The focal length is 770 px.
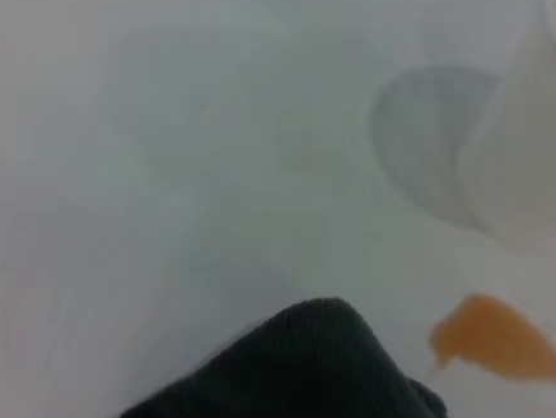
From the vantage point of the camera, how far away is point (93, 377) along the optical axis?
206 mm

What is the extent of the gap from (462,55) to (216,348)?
15.5 centimetres

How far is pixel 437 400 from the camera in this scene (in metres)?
0.223

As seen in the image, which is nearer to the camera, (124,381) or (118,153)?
(124,381)

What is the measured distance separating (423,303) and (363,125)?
0.220ft

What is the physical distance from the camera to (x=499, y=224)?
258 mm

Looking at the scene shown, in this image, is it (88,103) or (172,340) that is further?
(88,103)

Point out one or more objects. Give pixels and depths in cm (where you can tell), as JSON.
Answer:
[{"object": "stain", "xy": [509, 342], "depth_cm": 24.2}, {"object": "rag", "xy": [300, 416]}]

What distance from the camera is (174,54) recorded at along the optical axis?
0.267m

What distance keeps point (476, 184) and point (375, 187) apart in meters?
0.032

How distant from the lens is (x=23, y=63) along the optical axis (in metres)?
0.250

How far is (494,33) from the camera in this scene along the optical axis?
31.0cm

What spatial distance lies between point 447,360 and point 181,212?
91 millimetres

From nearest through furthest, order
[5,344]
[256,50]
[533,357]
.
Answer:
1. [5,344]
2. [533,357]
3. [256,50]

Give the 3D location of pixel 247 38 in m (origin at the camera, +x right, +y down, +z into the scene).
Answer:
(-0.011, -0.062, 0.279)

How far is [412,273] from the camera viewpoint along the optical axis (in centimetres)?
24.6

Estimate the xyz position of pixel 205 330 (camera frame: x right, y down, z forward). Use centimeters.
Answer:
(-2.1, 3.4, 22.0)

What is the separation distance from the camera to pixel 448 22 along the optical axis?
1.010 ft
